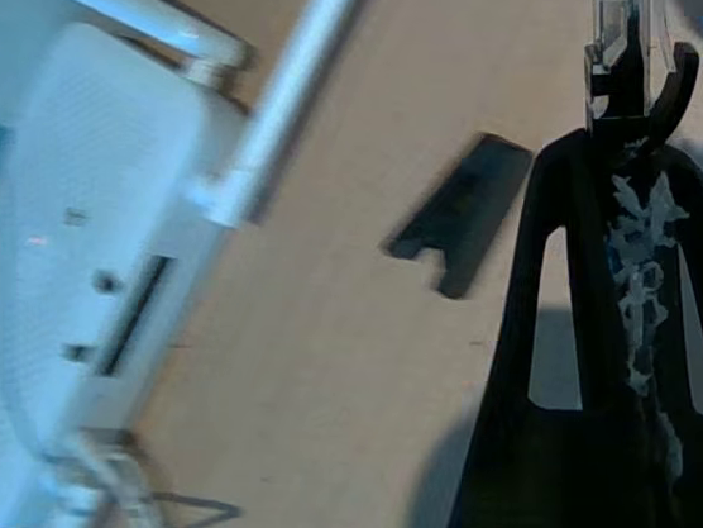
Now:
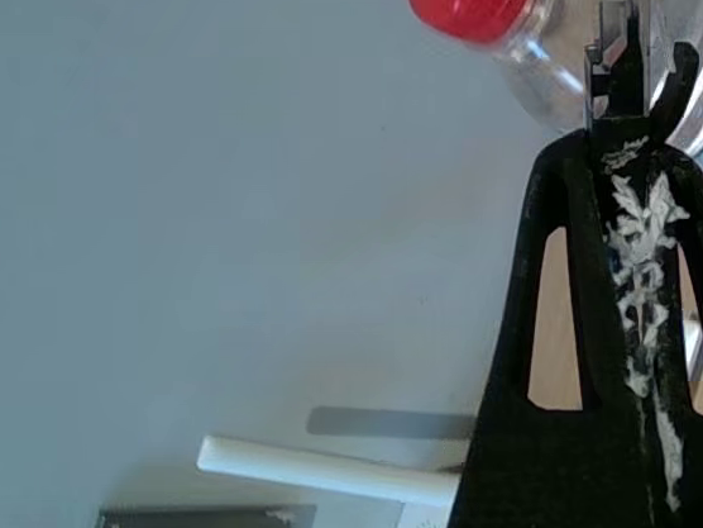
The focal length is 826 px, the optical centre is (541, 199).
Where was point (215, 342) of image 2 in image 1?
out of view
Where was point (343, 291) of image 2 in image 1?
out of view
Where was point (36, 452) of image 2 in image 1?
out of view
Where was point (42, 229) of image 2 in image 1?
out of view
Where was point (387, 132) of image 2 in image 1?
out of view
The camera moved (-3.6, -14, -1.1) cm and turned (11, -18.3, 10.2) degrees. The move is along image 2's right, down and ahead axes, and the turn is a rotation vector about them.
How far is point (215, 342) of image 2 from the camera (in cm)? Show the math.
Match in image 1: out of view, so can't triangulate
Depth ≈ 36.9 cm
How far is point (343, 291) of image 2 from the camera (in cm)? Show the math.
Match in image 1: out of view, so can't triangulate
Depth ≈ 40.5 cm
